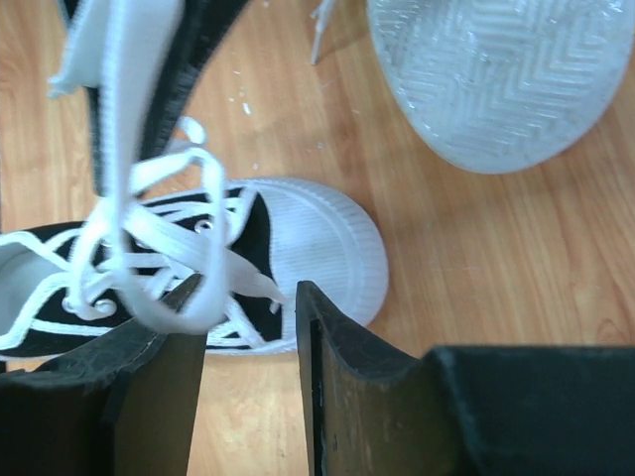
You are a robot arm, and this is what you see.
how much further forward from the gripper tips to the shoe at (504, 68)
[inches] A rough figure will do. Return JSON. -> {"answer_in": 3}
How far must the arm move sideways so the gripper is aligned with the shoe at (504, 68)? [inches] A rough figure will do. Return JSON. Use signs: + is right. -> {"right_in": 4}
